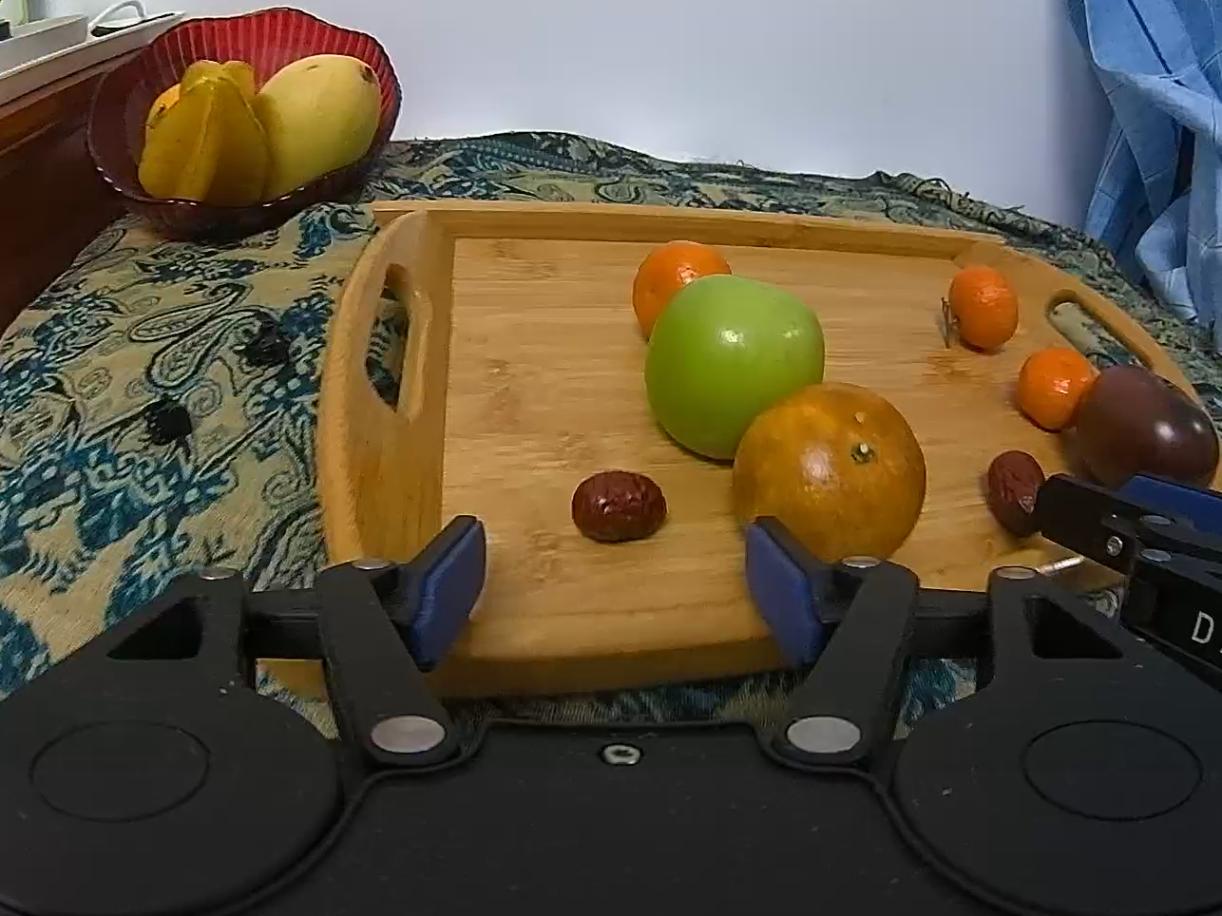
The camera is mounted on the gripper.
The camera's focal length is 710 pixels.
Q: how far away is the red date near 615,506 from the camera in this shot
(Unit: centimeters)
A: Roughly 19.3 cm
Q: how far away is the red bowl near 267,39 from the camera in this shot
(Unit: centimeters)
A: Roughly 46.1 cm
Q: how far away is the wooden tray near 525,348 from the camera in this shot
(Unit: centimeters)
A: Roughly 28.1 cm
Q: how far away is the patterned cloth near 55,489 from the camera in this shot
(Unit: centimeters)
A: Roughly 19.5 cm
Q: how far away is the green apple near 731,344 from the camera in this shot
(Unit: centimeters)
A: Roughly 21.3 cm
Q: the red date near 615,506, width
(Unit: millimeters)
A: Roughly 27 mm
